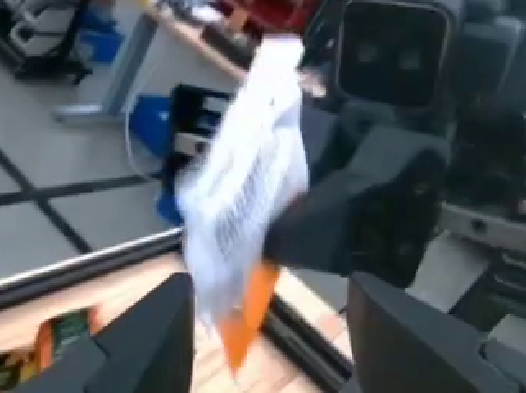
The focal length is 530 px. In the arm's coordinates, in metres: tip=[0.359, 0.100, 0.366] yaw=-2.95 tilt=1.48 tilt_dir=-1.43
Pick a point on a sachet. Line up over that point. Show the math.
Sachet: at (246, 212)
Spot straight below the gripper: below the picture
Offset right in the picture ~ -0.008 m
Offset up in the picture ~ 0.027 m
Picture right, in the arm's axes = (cos(yaw), sin(yaw)) = (cos(-2.95), sin(-2.95)) = (-0.982, -0.190)
Picture up, in the arm's axes = (-sin(yaw), cos(yaw)) = (0.190, -0.982)
Move = offset right * picture right + offset up * picture up = -0.008 * (-0.982, -0.190) + 0.027 * (0.190, -0.982) = (0.013, -0.025) m
Goal = tip + move = (0.359, 0.100) + (0.013, -0.025) = (0.372, 0.075) m
Distance to move = sqrt(0.013**2 + (-0.025)**2) = 0.028 m
Lined up to begin with (within 0.02 m)? 0.028 >= 0.02, so no
